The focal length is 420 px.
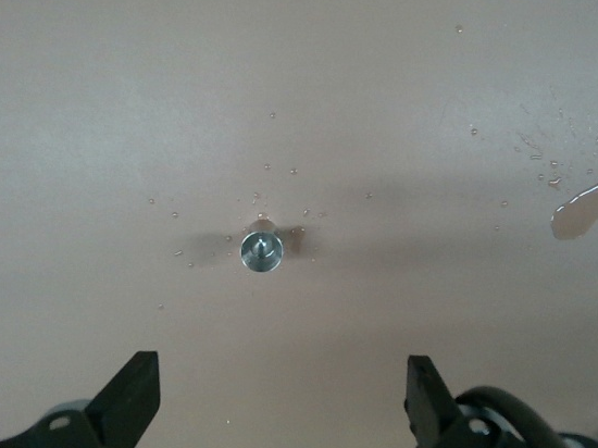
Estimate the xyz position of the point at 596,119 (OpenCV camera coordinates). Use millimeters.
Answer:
(436, -154, 599)

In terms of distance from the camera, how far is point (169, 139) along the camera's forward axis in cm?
56.3

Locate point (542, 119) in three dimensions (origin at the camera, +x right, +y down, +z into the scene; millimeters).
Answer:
(351, -152, 594)

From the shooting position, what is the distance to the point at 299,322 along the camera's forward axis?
0.613 m

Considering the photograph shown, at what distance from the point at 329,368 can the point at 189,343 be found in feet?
0.681

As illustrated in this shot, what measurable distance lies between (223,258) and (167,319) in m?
0.117

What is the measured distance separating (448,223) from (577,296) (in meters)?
0.245

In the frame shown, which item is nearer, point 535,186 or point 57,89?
point 57,89

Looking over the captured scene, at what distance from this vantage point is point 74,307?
0.588m

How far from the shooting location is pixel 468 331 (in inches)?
24.98

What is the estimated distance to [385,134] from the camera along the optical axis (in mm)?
581

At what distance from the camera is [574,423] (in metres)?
0.672

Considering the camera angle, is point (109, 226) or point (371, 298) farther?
point (371, 298)

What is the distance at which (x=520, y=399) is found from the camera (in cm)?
65.8

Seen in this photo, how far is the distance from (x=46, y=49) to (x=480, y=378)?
0.769m

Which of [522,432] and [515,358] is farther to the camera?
[515,358]

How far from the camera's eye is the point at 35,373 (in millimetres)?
598

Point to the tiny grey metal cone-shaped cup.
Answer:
(261, 251)
